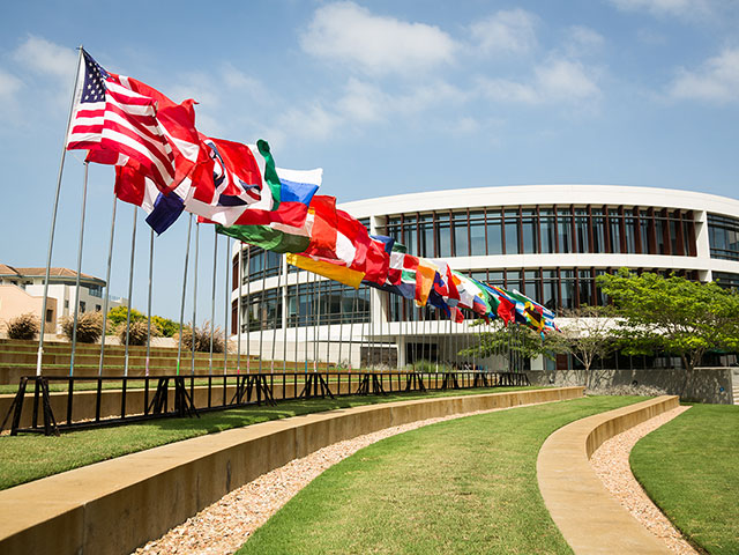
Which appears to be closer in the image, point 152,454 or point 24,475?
point 24,475

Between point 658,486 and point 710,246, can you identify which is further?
point 710,246

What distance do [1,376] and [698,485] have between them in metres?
12.8

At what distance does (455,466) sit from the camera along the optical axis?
10078 mm

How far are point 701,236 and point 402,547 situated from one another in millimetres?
56581

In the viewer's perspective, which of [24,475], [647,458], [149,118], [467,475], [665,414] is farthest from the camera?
[665,414]

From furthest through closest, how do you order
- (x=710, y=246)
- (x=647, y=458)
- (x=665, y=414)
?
(x=710, y=246) > (x=665, y=414) > (x=647, y=458)

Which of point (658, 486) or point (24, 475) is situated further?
point (658, 486)

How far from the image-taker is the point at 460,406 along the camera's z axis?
70.4 feet

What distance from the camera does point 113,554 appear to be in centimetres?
539

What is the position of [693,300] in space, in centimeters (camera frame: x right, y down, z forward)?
(1832, 127, 3700)

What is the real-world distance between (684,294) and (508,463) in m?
33.6

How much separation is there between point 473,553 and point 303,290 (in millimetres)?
54838

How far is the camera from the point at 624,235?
53.9 m

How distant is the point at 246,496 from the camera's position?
8547 millimetres

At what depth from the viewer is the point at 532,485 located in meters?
8.47

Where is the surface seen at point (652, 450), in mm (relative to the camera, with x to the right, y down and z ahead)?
(6142, 3740, 14172)

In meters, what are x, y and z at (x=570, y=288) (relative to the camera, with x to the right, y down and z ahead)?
(16.07, 0.87, 52.16)

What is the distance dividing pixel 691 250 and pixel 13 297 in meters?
54.5

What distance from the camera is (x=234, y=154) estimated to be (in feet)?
44.4

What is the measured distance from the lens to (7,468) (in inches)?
251

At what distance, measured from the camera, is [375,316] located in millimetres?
55219

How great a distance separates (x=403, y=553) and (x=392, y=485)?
9.58ft
